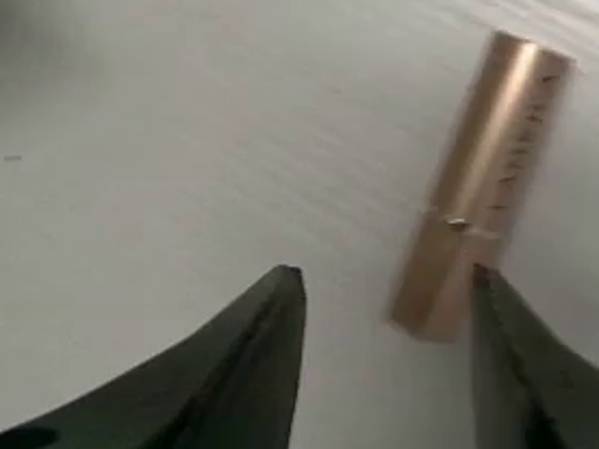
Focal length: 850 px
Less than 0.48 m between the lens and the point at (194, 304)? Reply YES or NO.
YES
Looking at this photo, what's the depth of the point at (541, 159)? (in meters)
About 0.215 m
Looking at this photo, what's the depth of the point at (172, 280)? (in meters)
About 0.252 m
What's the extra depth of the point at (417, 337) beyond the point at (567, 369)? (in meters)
About 0.123 m
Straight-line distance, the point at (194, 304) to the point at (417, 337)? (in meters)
About 0.069 m
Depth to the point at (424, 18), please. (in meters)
About 0.218 m
